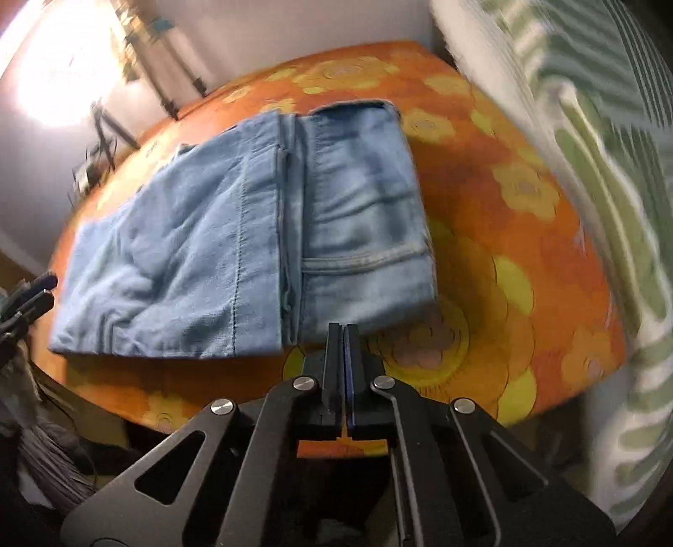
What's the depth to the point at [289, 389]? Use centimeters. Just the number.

7.0

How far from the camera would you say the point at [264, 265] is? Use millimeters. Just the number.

157

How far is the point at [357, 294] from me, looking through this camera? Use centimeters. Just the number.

15.0

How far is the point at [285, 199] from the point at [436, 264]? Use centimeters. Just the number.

11.6

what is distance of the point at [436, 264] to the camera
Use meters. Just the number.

0.167

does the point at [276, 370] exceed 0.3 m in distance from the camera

no

